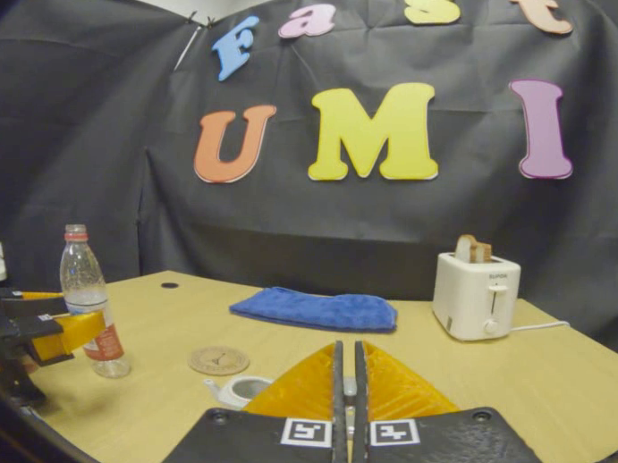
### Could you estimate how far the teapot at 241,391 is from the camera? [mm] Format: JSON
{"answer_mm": 246}

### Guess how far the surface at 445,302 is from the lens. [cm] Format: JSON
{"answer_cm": 56.4}

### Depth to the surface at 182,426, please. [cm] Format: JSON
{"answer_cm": 22.7}

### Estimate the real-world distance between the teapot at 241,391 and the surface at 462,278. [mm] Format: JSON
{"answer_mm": 428}

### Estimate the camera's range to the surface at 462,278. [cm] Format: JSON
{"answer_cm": 47.9}

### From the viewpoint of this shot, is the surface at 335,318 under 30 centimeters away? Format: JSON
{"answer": false}

